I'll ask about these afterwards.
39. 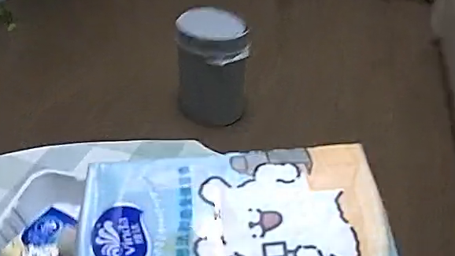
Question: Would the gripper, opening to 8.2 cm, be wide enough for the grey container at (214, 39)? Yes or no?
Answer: No.

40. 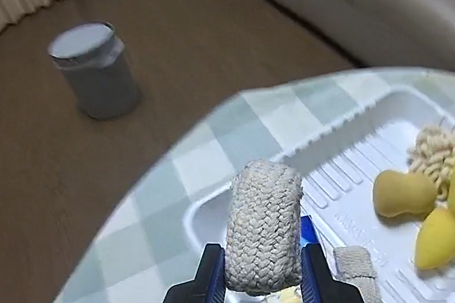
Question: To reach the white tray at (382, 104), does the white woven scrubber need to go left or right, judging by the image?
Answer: right

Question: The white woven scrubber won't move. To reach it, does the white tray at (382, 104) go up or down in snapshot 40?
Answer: down

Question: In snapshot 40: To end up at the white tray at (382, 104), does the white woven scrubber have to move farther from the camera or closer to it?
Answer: farther

